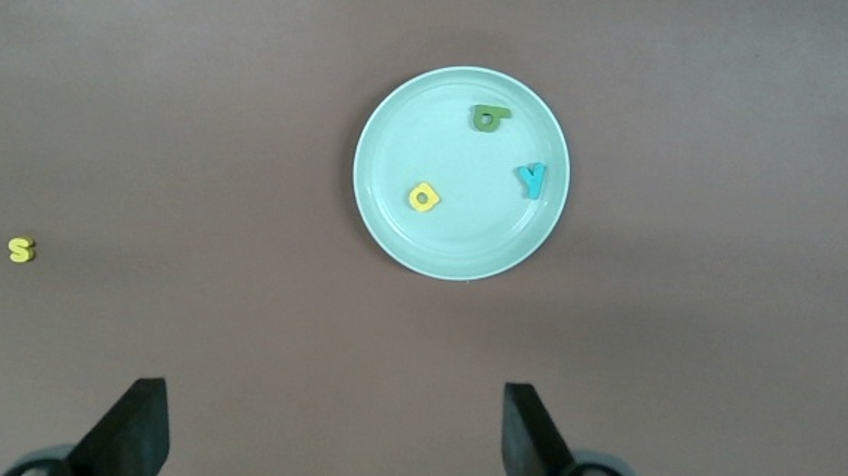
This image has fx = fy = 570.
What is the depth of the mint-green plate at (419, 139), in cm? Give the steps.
True size ~ 19.8 cm
Edges: (354, 173), (569, 173)
Apparent size = 569 - 354 = 215 px
Distance from the camera = focal length * true size / apparent size = 570 * 19.8 / 215 = 52.5 cm
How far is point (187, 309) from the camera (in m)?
0.578
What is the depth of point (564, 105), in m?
0.539
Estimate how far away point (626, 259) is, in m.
0.562
